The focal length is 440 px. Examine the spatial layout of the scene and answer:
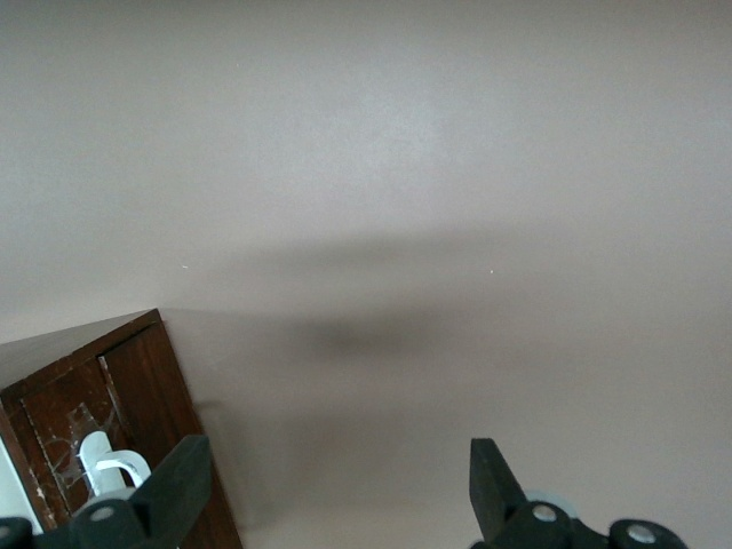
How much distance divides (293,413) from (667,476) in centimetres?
45.1

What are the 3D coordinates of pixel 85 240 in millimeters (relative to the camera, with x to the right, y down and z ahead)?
(-308, -44, 476)

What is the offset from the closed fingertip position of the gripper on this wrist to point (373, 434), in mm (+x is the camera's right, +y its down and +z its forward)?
(17, 128, 359)

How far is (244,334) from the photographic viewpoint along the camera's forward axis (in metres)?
0.50

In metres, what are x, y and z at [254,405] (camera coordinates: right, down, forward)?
(-0.135, 0.146, 0.518)

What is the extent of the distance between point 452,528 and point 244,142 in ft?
1.69

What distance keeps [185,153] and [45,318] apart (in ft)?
0.83

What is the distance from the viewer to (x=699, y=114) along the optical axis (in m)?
0.43

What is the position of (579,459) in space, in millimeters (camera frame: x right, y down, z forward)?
(249, 211, 523)

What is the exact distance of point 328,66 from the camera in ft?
1.41

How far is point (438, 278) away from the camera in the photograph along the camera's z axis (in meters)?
0.48

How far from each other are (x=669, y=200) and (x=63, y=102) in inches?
24.51

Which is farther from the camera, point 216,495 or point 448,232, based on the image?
point 216,495

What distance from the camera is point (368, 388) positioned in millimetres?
509

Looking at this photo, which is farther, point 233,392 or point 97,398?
point 233,392

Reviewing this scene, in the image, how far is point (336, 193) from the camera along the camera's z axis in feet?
1.50

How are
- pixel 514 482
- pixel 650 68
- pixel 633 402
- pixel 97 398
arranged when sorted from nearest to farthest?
pixel 514 482
pixel 97 398
pixel 650 68
pixel 633 402

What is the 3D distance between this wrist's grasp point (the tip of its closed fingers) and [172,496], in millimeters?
62

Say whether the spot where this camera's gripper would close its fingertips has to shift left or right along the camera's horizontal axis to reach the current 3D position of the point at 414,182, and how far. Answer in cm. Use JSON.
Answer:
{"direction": "right", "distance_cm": 5.8}

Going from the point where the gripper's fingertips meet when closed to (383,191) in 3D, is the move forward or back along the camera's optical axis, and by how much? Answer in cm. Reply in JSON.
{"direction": "forward", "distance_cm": 29.2}

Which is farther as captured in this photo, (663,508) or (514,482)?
(663,508)

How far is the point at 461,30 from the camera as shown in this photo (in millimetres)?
419

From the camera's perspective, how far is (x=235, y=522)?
556mm

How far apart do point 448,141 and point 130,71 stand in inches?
12.68

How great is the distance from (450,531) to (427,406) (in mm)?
176

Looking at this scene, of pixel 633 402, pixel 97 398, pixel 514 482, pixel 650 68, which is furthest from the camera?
pixel 633 402

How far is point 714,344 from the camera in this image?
0.49 metres
